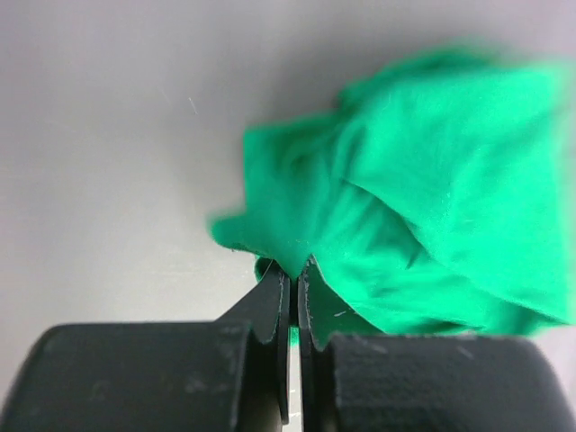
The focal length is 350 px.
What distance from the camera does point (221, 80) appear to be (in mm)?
195

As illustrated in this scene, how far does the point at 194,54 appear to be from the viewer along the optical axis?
18.6 cm

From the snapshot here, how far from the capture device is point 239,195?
222 mm

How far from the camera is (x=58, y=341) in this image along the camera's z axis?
0.110ft

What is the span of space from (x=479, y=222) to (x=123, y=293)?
8.62 inches

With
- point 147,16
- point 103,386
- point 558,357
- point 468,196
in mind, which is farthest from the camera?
point 558,357

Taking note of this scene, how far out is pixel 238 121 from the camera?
0.206 meters

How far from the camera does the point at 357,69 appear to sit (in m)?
0.218

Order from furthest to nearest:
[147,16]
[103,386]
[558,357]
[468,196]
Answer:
1. [558,357]
2. [468,196]
3. [147,16]
4. [103,386]

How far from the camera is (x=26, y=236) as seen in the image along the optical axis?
18.9 centimetres

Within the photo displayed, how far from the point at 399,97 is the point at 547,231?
125 mm

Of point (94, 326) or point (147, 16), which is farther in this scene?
point (147, 16)

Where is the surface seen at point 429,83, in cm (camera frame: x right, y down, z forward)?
(7.5, -7.3, 19.1)

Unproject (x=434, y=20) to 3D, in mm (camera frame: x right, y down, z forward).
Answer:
(91, -126, 224)

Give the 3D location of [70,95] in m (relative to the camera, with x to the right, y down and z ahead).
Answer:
(-0.111, -0.060, 0.174)

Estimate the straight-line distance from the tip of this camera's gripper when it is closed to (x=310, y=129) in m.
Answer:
0.085

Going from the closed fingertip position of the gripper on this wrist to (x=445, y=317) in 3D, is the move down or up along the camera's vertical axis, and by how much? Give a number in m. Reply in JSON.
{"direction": "down", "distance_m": 0.054}

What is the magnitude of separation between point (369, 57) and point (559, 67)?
17.0cm

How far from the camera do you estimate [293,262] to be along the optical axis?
128mm

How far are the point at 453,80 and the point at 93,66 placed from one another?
18.9 centimetres

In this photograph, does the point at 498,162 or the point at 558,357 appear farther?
the point at 558,357

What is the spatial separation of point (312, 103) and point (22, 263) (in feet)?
0.625

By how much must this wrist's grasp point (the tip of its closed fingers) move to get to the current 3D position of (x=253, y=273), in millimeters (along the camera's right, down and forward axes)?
(-28, 20, 96)

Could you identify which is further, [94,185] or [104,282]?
[104,282]

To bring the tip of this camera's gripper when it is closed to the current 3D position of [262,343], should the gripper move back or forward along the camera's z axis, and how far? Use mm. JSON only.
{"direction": "back", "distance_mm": 106}

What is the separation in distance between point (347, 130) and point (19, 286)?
0.203 meters

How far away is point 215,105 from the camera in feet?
0.651
